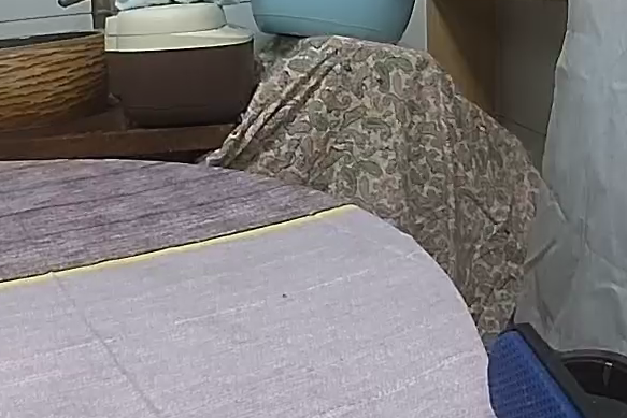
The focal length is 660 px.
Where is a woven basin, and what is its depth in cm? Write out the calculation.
Pixel: (34, 82)
Opposite edges: (9, 40), (18, 127)
Apparent size = √((18 − 9)² + (127 − 40)²) = 87 px
True size ≈ 14.7 cm
Depth = focal length × true size / apparent size = 660 × 14.7 / 87 = 111.5 cm
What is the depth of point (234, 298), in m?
0.459
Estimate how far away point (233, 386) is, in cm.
35.2
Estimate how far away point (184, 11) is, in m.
1.013
